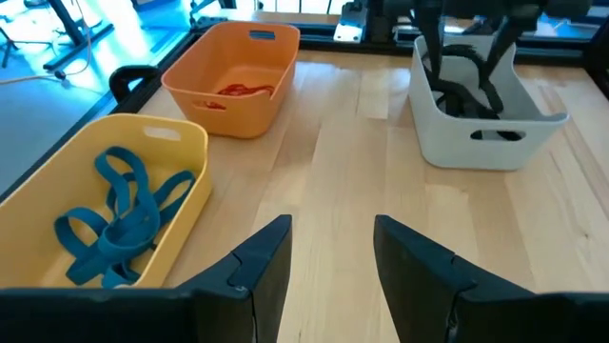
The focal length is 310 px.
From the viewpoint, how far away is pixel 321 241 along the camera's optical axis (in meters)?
0.320

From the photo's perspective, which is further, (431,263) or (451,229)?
(451,229)

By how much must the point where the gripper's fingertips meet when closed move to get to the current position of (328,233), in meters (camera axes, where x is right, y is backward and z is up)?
(0.013, -0.216, -0.044)

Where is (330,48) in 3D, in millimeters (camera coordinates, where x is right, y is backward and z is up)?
(44, -578, 237)

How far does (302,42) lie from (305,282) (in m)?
0.457

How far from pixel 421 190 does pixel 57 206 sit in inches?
15.23

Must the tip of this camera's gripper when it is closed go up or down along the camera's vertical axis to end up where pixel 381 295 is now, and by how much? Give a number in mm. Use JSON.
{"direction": "down", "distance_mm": 92}

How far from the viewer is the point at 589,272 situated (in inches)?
11.42

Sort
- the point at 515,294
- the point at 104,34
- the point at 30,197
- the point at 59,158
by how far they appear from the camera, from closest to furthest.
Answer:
the point at 515,294 < the point at 30,197 < the point at 59,158 < the point at 104,34

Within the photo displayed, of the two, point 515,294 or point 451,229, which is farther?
point 451,229

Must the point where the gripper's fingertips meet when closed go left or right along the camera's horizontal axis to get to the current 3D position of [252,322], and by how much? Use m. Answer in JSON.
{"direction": "left", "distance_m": 0.020}

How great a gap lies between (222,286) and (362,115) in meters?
0.423

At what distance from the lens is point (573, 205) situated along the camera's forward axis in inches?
13.37

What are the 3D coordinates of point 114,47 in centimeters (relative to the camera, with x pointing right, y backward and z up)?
(-159.4, -252.7, 105.4)

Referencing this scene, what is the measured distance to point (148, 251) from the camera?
310mm

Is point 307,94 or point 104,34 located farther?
point 104,34

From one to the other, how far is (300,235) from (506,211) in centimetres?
22.9

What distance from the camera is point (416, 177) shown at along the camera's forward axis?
1.226ft

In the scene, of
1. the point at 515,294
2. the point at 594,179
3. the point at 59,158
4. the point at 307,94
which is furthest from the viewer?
the point at 307,94

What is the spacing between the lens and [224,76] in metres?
0.525

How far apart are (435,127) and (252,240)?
31.9 cm

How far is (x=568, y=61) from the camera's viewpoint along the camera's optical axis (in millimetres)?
519

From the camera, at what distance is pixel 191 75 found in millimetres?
449

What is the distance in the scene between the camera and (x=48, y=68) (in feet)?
7.476

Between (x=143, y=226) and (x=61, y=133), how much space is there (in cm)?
201.8

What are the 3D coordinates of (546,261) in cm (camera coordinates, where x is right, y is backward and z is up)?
(23.4, -29.8, -8.5)

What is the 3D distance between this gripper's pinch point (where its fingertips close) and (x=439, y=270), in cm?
4.7
